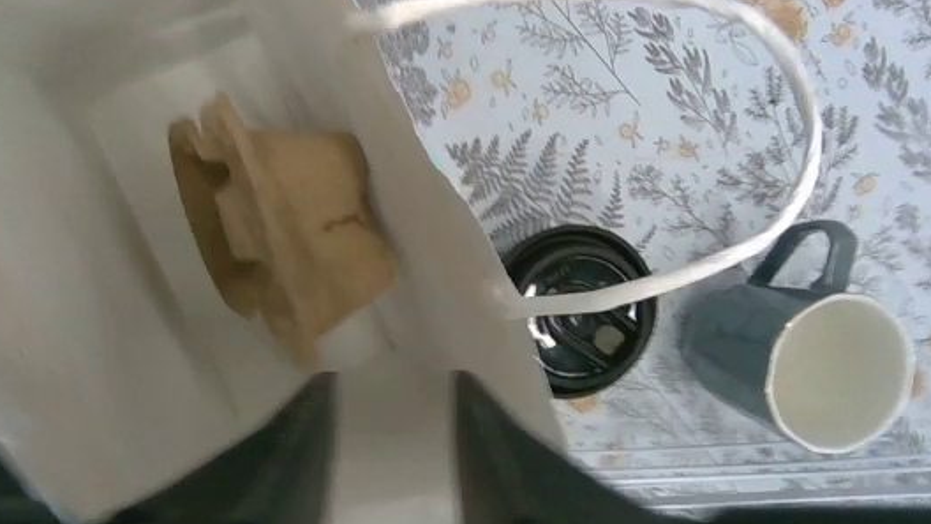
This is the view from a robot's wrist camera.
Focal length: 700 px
1. Quick one: left or right to back the gripper off from the black lid?
Left
2. Is the gripper to the right or left of the grey-handled mug in the image?
Left
3. If we drive the gripper forward 5cm, do the fingertips stop short of the point where they'd be even with the black lid? True or false?
True
